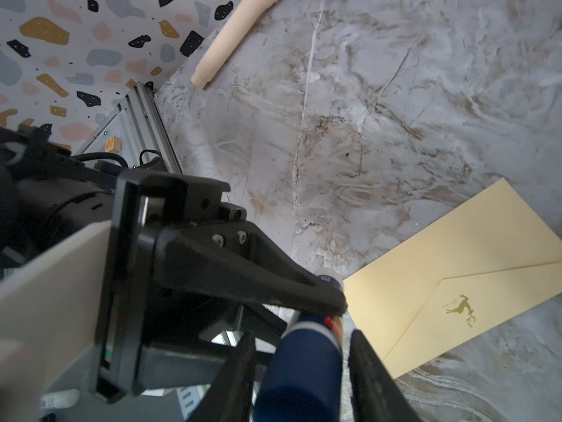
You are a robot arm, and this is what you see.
How far sideways must you move the gripper to be aligned with the envelope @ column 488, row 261? Measure in cm. Answer in a sentence.
Answer:
Taken left-right from the claw, the envelope is located 19.7 cm right.
how much further does the gripper need to advance to be level with the envelope
Measure in cm. Answer in a sentence.
Answer:
The envelope lies ahead of the gripper tips, along the gripper axis, by 13.5 cm.
